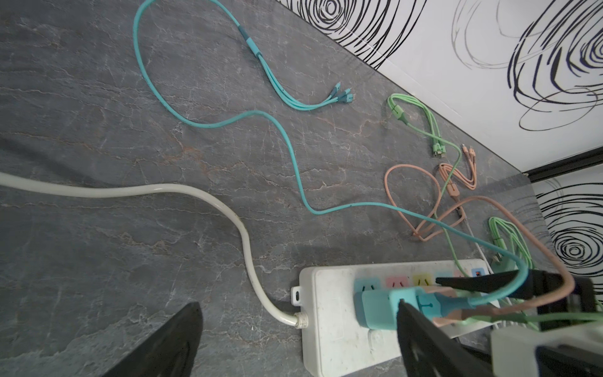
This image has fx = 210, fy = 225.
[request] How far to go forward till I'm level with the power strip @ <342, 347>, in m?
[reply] 0.037 meters
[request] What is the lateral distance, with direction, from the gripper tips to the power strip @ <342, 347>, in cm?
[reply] Right: 3.5 centimeters
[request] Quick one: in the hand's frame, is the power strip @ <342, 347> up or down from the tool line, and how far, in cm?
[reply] Down: 9.7 centimeters
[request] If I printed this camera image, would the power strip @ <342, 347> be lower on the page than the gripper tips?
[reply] Yes
